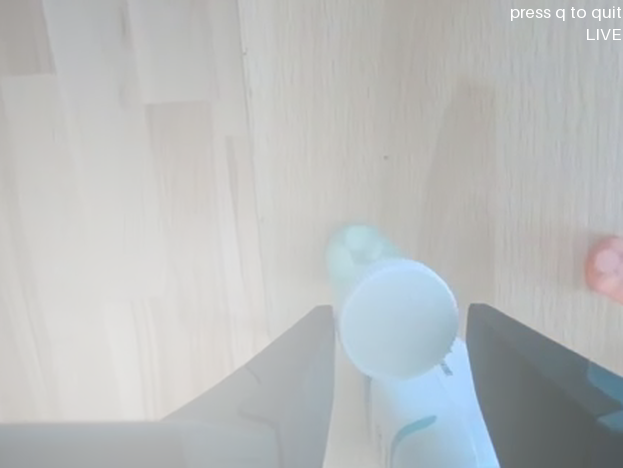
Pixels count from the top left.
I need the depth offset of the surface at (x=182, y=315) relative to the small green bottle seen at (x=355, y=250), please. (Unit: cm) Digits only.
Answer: 17.0
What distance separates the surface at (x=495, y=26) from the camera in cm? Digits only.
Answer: 14.8
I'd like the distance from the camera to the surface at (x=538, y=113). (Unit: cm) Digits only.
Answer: 15.4
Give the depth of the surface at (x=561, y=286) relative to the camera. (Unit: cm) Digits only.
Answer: 16.5
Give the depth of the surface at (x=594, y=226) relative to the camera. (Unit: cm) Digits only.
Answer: 16.2
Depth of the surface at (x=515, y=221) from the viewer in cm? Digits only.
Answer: 16.0
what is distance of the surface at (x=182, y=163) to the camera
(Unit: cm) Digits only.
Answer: 29.9
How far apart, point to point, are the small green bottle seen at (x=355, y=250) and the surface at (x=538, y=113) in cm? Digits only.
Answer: 7.9
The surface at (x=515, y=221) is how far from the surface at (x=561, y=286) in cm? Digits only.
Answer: 3.2
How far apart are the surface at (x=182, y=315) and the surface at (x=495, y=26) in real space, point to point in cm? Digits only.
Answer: 25.4
